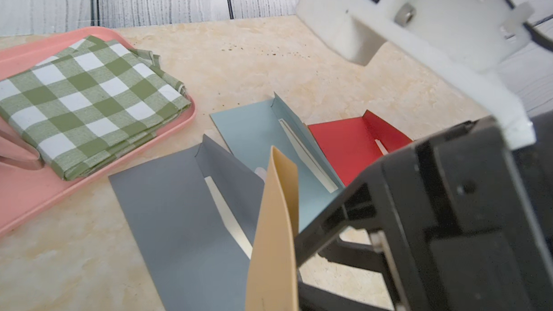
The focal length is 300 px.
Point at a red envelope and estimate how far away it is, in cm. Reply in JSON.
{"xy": [347, 138], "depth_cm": 45.7}
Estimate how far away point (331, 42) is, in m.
0.10
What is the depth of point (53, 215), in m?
0.29
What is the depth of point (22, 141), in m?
0.30
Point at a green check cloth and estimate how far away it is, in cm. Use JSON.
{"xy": [91, 102], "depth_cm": 35.5}
